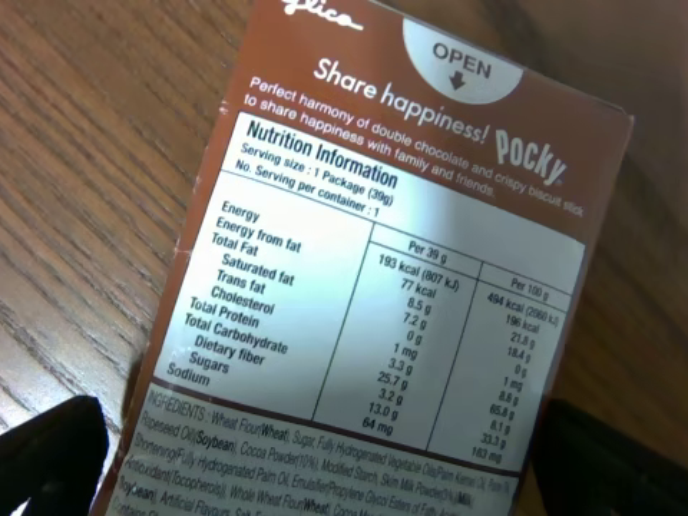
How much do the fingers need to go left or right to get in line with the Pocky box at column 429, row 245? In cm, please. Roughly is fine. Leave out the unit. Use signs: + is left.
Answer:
-2
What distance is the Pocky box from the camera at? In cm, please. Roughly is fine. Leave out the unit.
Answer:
9
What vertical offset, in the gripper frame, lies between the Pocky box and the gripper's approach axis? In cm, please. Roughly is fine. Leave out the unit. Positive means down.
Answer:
-4
